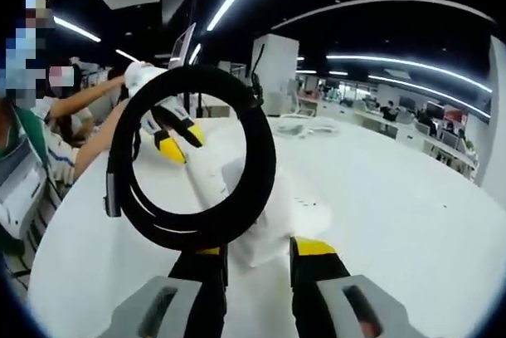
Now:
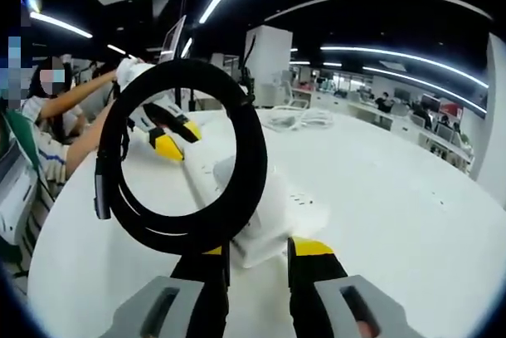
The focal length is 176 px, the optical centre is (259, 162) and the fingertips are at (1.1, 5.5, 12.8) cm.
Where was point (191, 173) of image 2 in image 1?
[195, 176]
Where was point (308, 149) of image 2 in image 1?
[315, 156]
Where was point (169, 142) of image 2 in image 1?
[173, 145]
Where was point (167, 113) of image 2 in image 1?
[173, 116]
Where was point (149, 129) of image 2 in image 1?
[154, 132]
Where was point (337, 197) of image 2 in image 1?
[341, 200]
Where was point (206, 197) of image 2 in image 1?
[210, 198]
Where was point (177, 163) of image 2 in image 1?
[182, 166]
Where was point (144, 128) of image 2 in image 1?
[150, 130]
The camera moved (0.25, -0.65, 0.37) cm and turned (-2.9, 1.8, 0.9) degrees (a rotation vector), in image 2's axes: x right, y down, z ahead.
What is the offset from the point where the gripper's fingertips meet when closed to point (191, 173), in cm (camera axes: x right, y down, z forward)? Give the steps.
In image 1: (195, 176)
Lens distortion: small
Corrected for the turn = (195, 176) rotated by (2.9, -1.8, -0.9) degrees = (189, 168)
Disparity in y = 168 - 173 = -5 px, too small to triangulate
Depth by eye ~ 22.8 cm
Right of the camera ~ -9.3 cm
Down from the camera ~ 1.6 cm
From the fingertips = (right, down, depth) - fingertips = (-9.3, 1.6, 22.8) - (1.1, 5.5, 12.8) = (-10.4, -3.9, 10.0) cm
If I closed now, would that point be between the fingertips? no
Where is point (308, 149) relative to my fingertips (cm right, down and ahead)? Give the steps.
In image 1: (315, 156)
Lens distortion: small
Corrected for the turn = (315, 156) rotated by (2.9, -1.8, -0.9) degrees = (309, 146)
Disparity in y = 146 - 149 = -3 px, too small to triangulate
Depth by eye ~ 36.2 cm
Right of the camera ~ 10.6 cm
Down from the camera ~ -2.6 cm
From the fingertips = (right, down, depth) - fingertips = (10.6, -2.6, 36.2) - (1.1, 5.5, 12.8) = (9.5, -8.1, 23.4) cm
If I closed now, would that point be between the fingertips? no
